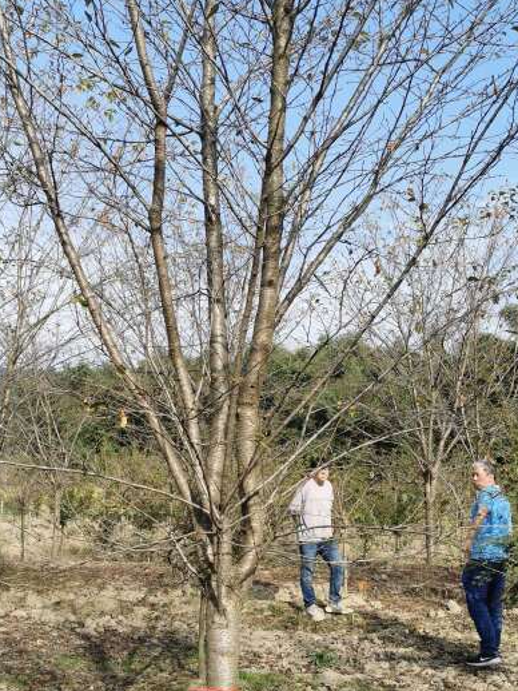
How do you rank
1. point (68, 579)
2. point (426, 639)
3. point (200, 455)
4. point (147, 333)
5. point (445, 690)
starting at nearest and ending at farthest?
point (200, 455) < point (147, 333) < point (445, 690) < point (426, 639) < point (68, 579)

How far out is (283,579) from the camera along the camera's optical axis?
10.1 meters

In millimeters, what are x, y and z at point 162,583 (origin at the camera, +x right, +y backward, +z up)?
(-1135, -9264, -2790)

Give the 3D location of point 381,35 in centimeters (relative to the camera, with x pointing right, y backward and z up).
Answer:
(44, -301, 112)

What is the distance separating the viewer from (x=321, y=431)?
289 centimetres

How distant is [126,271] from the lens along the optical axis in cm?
465

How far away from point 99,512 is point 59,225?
27.2 feet

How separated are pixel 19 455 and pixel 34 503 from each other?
494cm

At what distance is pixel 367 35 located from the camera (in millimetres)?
2993

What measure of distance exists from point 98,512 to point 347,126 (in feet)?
28.8

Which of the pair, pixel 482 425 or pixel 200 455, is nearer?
pixel 200 455

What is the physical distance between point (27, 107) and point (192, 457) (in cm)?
144

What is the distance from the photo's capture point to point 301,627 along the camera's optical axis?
7503 mm

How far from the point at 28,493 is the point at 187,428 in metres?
9.44

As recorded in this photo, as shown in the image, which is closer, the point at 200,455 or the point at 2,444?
the point at 200,455

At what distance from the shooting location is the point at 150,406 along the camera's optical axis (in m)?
2.91

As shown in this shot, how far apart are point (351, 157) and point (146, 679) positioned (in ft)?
15.0

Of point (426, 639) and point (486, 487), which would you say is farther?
point (426, 639)

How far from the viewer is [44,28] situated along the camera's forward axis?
10.4 ft

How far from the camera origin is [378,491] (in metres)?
12.0

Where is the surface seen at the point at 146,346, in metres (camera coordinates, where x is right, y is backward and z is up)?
(-0.48, -3.42, -0.01)

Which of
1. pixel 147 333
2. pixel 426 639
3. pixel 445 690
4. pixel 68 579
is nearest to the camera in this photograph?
pixel 147 333

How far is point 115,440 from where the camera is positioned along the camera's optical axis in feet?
44.6
